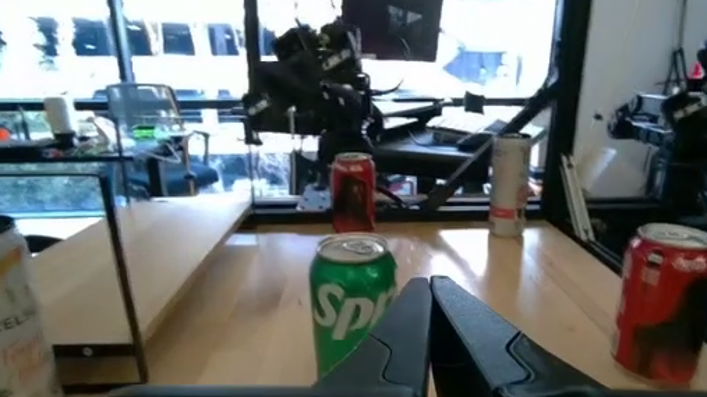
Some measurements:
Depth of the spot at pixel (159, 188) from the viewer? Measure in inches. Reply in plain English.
Measured from the camera, the spot at pixel (159, 188) is 97.0 in away.

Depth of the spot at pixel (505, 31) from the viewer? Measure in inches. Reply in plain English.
Measured from the camera, the spot at pixel (505, 31) is 134.0 in away.

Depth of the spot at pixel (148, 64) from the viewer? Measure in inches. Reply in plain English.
Measured from the camera, the spot at pixel (148, 64) is 130.6 in away.

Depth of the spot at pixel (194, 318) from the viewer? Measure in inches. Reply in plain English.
Measured from the camera, the spot at pixel (194, 318) is 18.6 in away.

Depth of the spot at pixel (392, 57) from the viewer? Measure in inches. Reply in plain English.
Measured from the camera, the spot at pixel (392, 57) is 48.1 in away.

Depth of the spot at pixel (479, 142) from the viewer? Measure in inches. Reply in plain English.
Measured from the camera, the spot at pixel (479, 142) is 41.0 in away.

